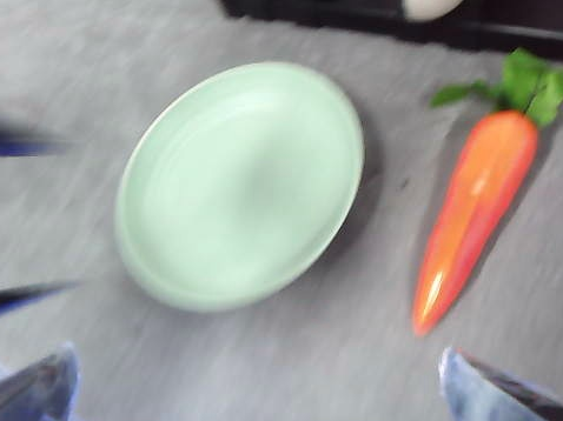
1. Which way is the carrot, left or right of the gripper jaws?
Right.
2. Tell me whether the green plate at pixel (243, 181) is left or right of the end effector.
Left.
